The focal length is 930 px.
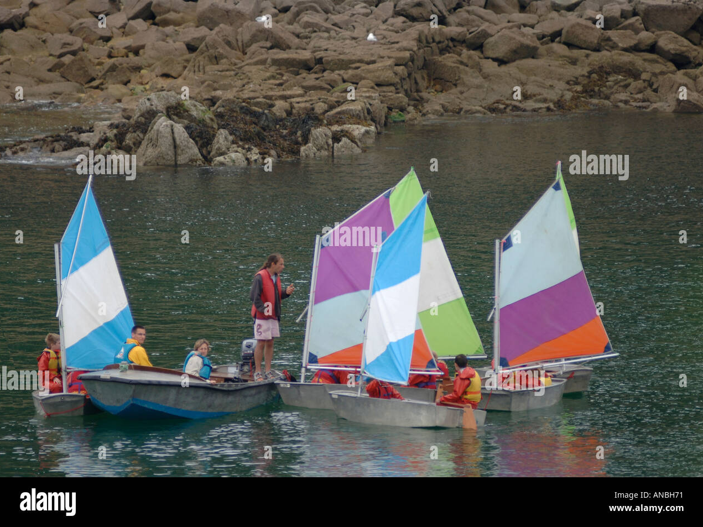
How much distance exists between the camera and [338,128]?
7250 cm

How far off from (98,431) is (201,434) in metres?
2.39

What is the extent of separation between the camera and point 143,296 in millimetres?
33690

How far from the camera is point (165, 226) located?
45.6 m

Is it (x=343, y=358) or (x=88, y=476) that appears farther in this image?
(x=343, y=358)

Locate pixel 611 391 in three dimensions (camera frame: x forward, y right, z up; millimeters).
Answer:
(24810, 6936, -3409)

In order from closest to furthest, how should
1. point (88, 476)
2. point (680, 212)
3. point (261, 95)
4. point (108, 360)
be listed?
1. point (88, 476)
2. point (108, 360)
3. point (680, 212)
4. point (261, 95)

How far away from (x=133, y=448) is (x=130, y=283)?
15.3 m

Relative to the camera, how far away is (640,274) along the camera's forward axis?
1418 inches

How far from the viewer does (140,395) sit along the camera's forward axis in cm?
2136

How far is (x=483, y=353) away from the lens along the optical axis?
2447 cm

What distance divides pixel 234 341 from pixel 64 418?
7.56m

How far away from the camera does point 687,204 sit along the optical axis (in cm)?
4915

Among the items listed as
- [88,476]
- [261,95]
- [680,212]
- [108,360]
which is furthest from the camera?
[261,95]

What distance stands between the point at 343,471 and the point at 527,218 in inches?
330

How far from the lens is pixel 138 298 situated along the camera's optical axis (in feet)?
110

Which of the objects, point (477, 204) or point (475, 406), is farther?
point (477, 204)

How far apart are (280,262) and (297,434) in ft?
13.8

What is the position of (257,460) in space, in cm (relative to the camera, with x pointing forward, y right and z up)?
(2020, -204, -428)

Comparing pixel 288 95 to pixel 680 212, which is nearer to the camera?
pixel 680 212

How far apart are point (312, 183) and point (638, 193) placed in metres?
19.2

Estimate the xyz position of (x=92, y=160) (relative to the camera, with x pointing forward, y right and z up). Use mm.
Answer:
(63599, -17703, 7036)

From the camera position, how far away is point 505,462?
64.9ft
